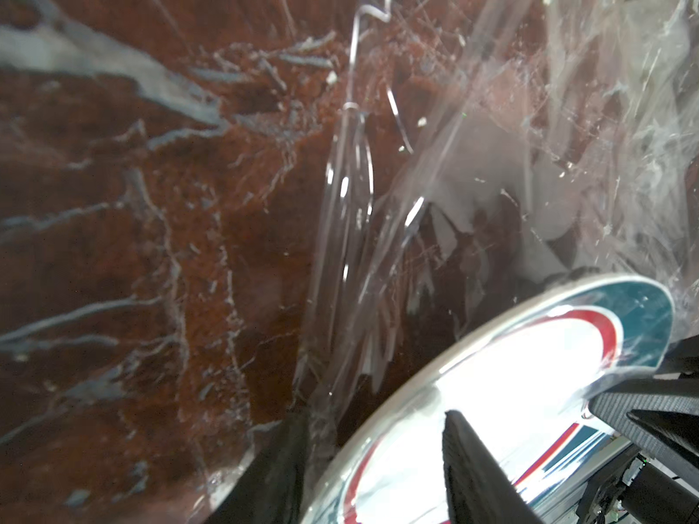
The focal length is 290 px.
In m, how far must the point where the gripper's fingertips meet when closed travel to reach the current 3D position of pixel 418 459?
0.040

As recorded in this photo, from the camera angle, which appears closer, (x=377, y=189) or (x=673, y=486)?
(x=377, y=189)

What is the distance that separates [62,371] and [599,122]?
0.678 feet

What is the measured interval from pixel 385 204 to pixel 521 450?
154 mm

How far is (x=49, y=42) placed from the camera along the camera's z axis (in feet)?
0.179

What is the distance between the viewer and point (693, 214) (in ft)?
0.726

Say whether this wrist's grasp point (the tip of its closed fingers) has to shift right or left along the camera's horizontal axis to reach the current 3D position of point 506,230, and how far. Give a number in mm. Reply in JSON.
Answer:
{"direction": "right", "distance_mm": 59}

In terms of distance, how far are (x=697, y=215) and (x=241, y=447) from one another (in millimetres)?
366

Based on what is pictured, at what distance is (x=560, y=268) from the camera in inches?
5.85

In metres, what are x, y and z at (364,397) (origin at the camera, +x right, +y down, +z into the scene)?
(0.006, 0.049, 0.113)

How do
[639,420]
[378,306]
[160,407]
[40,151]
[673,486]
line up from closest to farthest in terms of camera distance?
1. [40,151]
2. [160,407]
3. [378,306]
4. [639,420]
5. [673,486]

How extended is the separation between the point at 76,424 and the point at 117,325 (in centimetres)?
2.5

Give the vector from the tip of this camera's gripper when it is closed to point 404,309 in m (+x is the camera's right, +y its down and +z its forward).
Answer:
(0.012, -0.034, 0.013)

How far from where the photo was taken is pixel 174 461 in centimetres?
8.8

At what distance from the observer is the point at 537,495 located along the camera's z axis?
18.3cm

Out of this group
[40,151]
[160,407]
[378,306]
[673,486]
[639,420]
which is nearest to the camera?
[40,151]

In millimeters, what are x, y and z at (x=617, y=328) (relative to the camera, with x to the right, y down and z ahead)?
(117, 27, 117)

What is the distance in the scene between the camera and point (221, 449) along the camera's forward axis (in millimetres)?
93

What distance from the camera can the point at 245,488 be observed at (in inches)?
2.64

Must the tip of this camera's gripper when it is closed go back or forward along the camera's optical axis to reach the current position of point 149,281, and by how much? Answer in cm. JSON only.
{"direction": "back", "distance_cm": 2.3}

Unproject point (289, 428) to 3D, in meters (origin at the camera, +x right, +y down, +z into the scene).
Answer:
(-0.017, 0.045, 0.086)

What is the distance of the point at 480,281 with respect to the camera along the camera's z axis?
12.2 centimetres

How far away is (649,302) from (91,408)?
19.3 cm

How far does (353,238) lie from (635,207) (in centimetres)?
19.6

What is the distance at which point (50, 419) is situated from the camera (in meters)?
0.072

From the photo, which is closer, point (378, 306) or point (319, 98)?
point (319, 98)

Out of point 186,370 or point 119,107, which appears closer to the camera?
point 119,107
